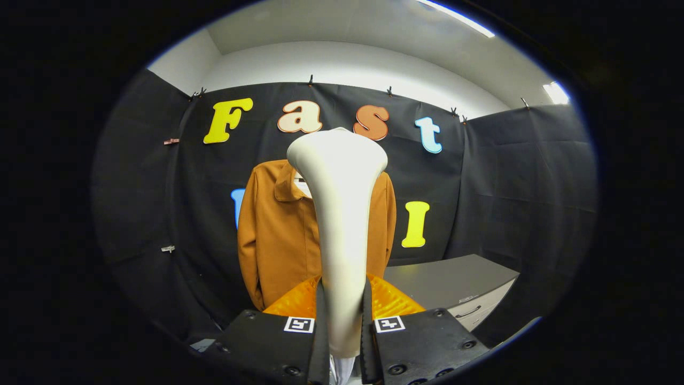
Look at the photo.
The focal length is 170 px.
So how far away from us is the brown jacket at (278, 236) in this picture? 40.3 cm
distance from the grey cabinet at (453, 283) to the brown jacket at (278, 236)? 53.7 cm
Would the garment steamer at (341, 213) be more than 5 cm from the camera in this shot? Yes or no? yes
How far from the garment steamer at (341, 213) is pixel (225, 197)? 82.1 cm
Estimate how far from the lens the grey cabinet at (453, 283) is. 40.3 cm
What distance separates pixel (474, 282) from pixel (426, 217)? 61.7 cm
Depth reading at pixel (474, 282)? 38.0 cm
